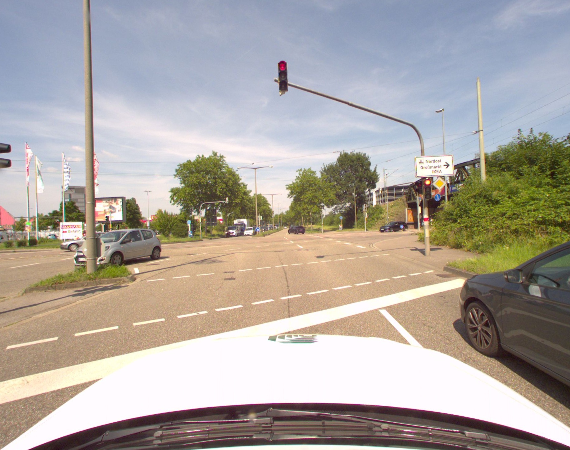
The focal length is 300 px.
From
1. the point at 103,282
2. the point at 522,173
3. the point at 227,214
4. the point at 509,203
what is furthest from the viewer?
the point at 227,214

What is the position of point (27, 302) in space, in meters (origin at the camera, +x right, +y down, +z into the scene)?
(-5.35, 1.60, 6.27)

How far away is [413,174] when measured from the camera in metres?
12.1

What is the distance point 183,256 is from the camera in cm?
1533

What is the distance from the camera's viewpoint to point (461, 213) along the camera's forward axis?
15.9 m

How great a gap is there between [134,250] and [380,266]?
32.6ft

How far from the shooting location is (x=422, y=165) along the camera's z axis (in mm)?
12077

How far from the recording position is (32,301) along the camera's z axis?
21.3 ft

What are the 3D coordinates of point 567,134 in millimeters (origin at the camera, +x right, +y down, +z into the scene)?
(16481, -5224, 17201)

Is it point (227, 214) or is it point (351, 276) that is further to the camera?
point (227, 214)

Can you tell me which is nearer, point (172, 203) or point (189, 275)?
point (189, 275)

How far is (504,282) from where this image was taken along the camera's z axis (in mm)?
2936

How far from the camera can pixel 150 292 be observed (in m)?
6.84

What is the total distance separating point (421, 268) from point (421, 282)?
2160mm

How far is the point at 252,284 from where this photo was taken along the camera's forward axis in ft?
24.6

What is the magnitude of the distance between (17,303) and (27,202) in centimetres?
3764

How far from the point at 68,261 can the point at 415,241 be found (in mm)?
20058

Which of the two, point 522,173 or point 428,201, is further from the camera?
point 428,201

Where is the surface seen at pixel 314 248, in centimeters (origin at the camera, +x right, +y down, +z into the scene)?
(180, 139, 1790)

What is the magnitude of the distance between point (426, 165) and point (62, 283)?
12.8m

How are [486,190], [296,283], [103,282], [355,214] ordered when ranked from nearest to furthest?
[296,283] → [103,282] → [486,190] → [355,214]

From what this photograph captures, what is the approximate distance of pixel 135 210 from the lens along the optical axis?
54.0 m

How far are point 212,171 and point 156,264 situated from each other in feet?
120
